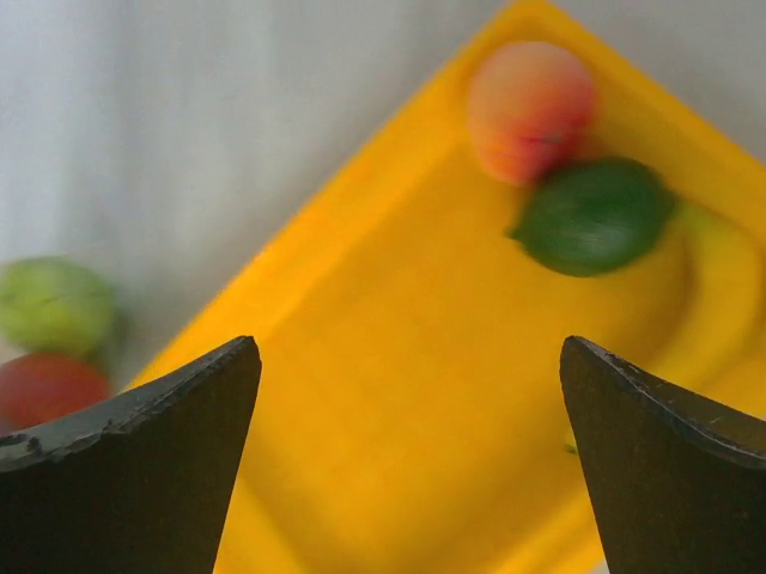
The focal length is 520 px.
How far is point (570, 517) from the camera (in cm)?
29.3
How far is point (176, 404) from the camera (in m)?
0.10
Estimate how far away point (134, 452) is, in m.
0.08
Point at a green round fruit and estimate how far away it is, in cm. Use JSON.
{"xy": [588, 230], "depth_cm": 27.2}
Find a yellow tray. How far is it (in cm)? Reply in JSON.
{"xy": [408, 475], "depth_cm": 33.0}
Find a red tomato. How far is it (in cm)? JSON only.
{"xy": [46, 385], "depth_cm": 33.1}
